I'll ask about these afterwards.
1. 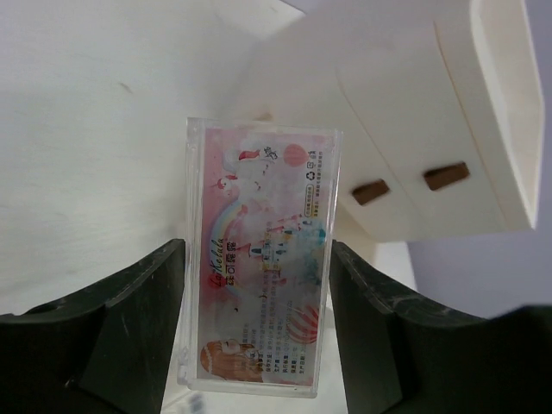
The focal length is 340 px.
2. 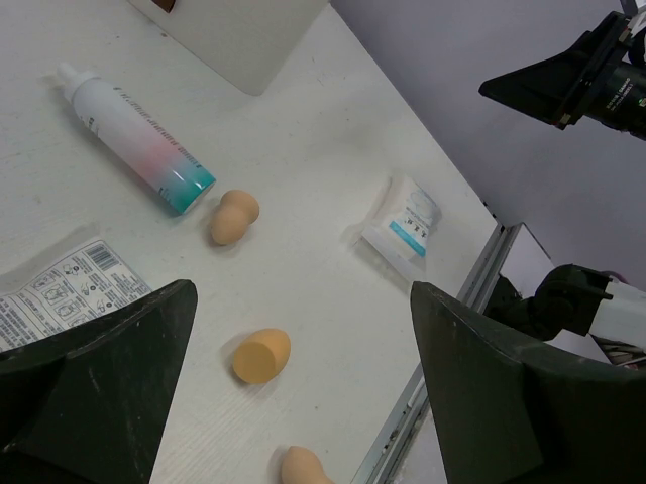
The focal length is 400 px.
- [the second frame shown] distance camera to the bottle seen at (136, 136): 0.33 m.
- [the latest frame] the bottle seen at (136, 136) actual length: 0.16 m.
